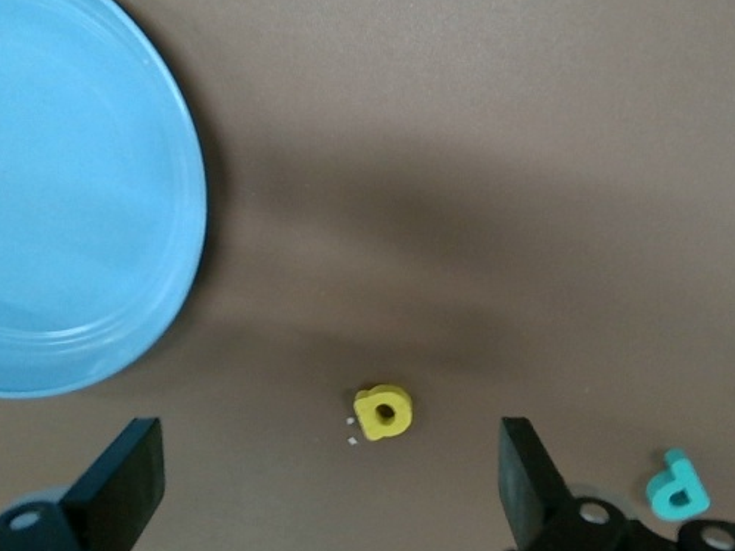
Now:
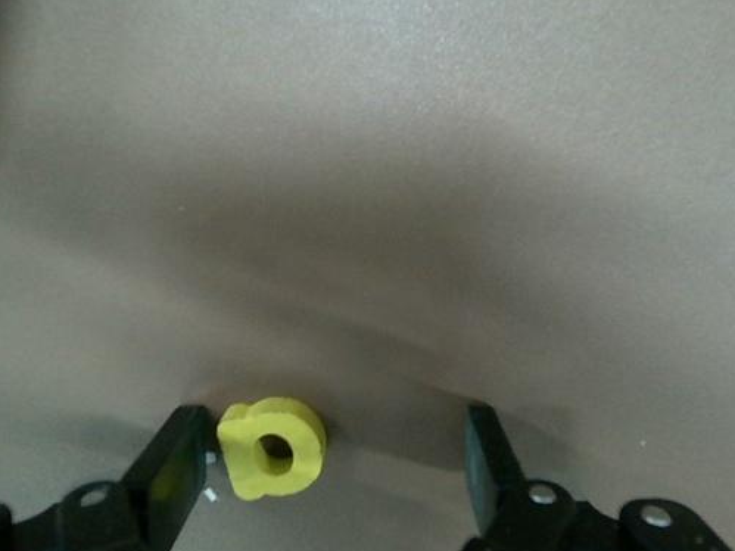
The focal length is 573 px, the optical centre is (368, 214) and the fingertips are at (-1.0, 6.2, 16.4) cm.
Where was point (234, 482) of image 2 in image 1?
[365, 431]
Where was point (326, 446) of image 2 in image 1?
[413, 407]
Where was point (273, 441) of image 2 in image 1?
[384, 407]
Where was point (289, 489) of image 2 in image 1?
[395, 432]
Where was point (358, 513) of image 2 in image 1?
[434, 442]
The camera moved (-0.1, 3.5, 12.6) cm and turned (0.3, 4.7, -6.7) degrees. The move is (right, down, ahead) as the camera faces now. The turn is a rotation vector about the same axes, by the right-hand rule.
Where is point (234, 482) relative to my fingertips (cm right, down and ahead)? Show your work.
In image 1: (365, 431)
Lens distortion: small
With the camera's turn undone = (365, 431) rotated by (-0.3, -4.7, 6.7) degrees = (292, 431)
Disparity in x = 292 - 234 = 58 px
Pixels from centre = 292 - 368 = -76 px
Depth = (focal length * move right - pixels from centre * move ahead) / disparity = (573 * (-0.1) - (-76) * 12.6) / 58 = (-57.3 - (-957.6)) / 58 = 900.3 / 58 = 15.5 cm
Right of the camera = (x - centre x) * depth / focal length = (234 - 368) * 15.5 / 573 = -3.6 cm
Down from the camera = (y - centre y) * depth / focal length = (482 - 214) * 15.5 / 573 = 7.2 cm
Offset = (right, down, depth) - fingertips = (-3.6, 7.2, 15.5) - (-1.0, 6.2, 16.4) = (-2.6, 1.0, -0.9) cm
Between the fingers? maybe
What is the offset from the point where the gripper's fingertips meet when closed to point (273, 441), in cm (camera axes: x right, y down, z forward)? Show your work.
In image 1: (384, 407)
Lens distortion: small
With the camera's turn undone = (384, 407) rotated by (-0.3, -4.7, 6.7) degrees = (314, 409)
Disparity in x = 314 - 273 = 41 px
Pixels from centre = 314 - 368 = -54 px
Depth = (focal length * move right - pixels from centre * move ahead) / disparity = (573 * (-0.1) - (-54) * 12.6) / 41 = (-57.3 - (-680.4)) / 41 = 623.1 / 41 = 15.2 cm
Right of the camera = (x - centre x) * depth / focal length = (273 - 368) * 15.2 / 573 = -2.5 cm
Down from the camera = (y - centre y) * depth / focal length = (441 - 214) * 15.2 / 573 = 6.0 cm
Offset = (right, down, depth) - fingertips = (-2.5, 6.0, 15.2) - (-1.0, 6.2, 16.4) = (-1.5, -0.2, -1.2) cm
Between the fingers? yes
